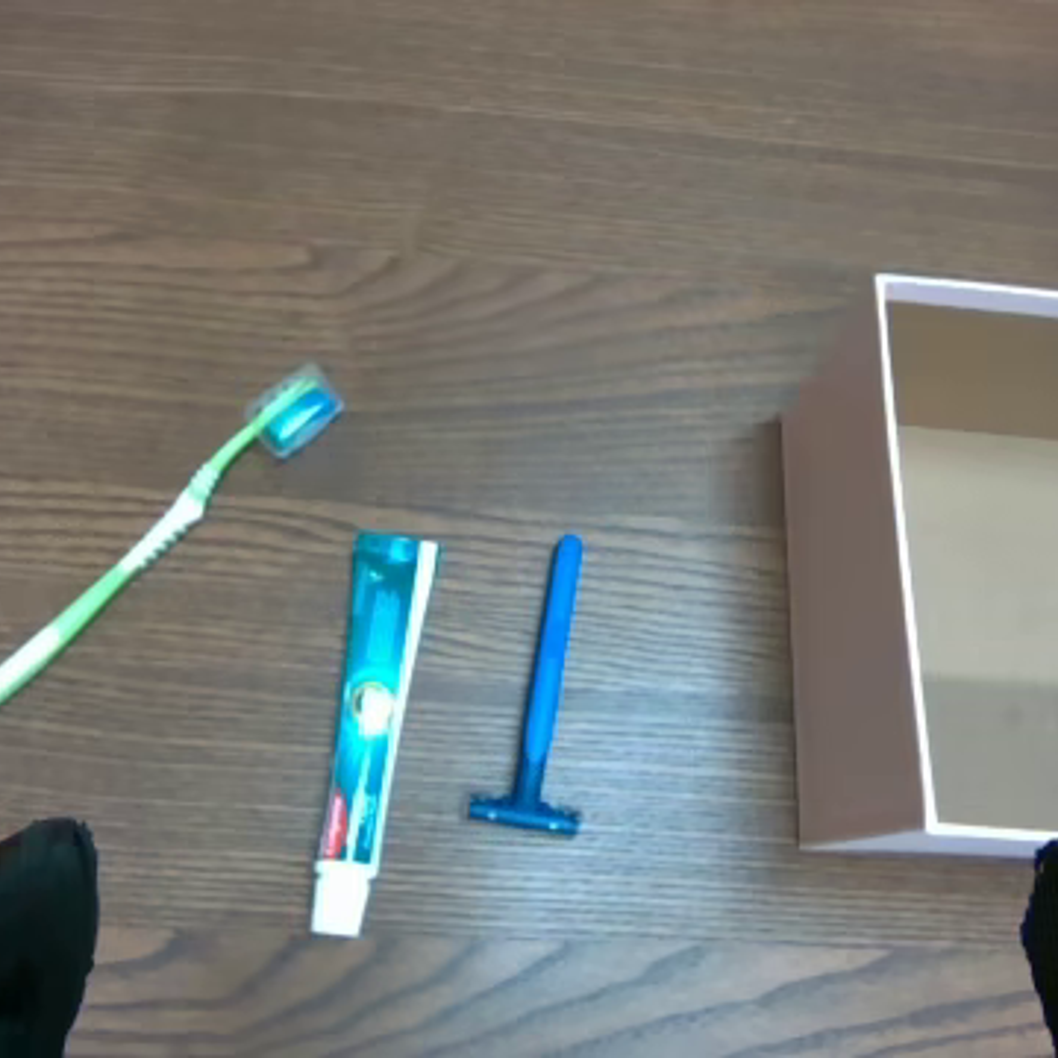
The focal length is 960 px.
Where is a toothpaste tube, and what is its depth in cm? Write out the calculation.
Pixel: (392, 586)
Edge pixels: (332, 932), (398, 535)
Apparent size = √((398 - 332)² + (932 - 535)²) = 402 px
Actual size ≈ 14.5 cm
Depth = focal length × actual size / apparent size = 960 × 14.5 / 402 = 34.6 cm
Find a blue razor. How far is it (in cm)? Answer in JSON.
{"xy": [521, 809], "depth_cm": 34.1}
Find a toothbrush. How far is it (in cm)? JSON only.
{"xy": [301, 401], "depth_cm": 38.6}
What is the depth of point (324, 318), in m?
0.415
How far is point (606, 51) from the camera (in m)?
0.491
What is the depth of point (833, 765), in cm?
33.2
